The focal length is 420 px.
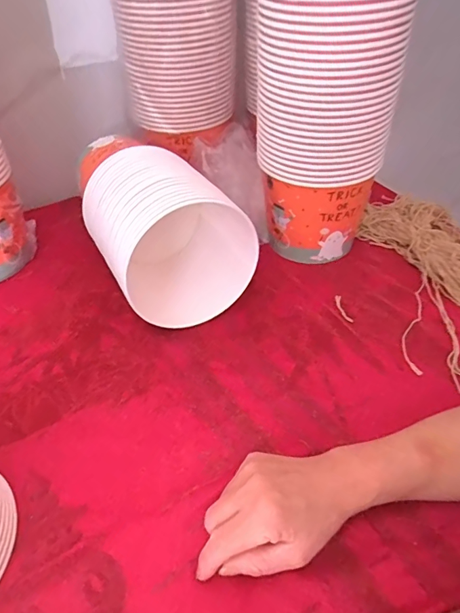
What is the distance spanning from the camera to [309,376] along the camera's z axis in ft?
1.544

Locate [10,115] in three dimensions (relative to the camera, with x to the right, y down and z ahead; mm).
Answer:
(-388, -337, 743)

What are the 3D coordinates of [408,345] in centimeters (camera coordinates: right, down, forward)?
(20.9, 4.6, 49.8)

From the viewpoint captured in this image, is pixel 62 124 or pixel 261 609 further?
pixel 62 124

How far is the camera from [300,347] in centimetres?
50.2

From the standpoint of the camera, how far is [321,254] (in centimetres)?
60.3

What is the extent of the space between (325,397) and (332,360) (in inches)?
2.08

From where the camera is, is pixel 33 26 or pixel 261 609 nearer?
pixel 261 609

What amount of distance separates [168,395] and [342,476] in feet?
0.654

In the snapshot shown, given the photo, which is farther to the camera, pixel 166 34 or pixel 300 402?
pixel 166 34

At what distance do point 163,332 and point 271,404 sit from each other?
157mm

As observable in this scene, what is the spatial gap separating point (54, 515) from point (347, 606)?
24.8 cm

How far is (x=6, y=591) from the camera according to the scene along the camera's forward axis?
328 millimetres

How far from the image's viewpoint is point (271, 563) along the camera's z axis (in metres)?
0.314

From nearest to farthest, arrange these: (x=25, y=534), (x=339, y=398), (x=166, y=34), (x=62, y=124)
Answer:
(x=25, y=534), (x=339, y=398), (x=166, y=34), (x=62, y=124)

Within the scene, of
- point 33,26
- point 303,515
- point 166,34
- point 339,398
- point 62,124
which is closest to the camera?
point 303,515

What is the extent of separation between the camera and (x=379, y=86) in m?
0.442

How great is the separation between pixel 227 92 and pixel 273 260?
0.887ft

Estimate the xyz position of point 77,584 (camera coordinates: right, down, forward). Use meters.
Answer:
(-0.120, 0.218, 0.331)

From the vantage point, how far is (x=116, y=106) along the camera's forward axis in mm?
701

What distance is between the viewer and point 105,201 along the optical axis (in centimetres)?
50.2

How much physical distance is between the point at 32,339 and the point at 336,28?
0.477 m

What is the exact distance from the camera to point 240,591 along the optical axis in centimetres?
32.3
